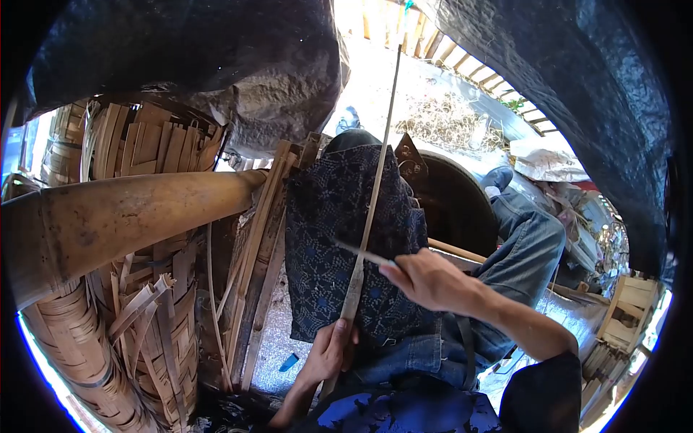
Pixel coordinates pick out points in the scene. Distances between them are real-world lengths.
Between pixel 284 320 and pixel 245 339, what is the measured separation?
154mm

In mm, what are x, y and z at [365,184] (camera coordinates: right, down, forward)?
(36, -36, 342)

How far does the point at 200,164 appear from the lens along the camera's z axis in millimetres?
326

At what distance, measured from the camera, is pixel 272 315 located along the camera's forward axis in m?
0.49

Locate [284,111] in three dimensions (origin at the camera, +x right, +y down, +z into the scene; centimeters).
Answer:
(-16.0, -26.7, 56.2)

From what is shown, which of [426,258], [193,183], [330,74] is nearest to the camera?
[193,183]

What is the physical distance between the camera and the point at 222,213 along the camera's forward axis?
306mm

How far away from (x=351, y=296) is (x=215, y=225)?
391 mm

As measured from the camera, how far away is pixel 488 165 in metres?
0.89

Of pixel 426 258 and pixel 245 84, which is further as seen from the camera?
pixel 245 84

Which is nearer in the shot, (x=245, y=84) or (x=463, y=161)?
(x=245, y=84)

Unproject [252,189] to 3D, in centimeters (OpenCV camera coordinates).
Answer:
(-16.3, -3.4, 38.1)

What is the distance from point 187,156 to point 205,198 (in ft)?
0.32

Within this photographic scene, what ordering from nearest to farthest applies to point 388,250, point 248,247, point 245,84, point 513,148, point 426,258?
1. point 426,258
2. point 388,250
3. point 248,247
4. point 245,84
5. point 513,148

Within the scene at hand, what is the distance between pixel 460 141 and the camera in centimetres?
89.6

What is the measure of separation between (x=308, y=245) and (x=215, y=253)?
33.2 cm

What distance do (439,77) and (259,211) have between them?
98.7cm

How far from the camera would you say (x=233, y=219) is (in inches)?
19.67

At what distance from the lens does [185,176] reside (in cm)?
23.9

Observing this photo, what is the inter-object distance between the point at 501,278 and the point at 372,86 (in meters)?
0.96

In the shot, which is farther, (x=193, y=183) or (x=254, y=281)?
(x=254, y=281)

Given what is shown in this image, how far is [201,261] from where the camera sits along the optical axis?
50.3 centimetres

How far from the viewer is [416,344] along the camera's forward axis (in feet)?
0.93
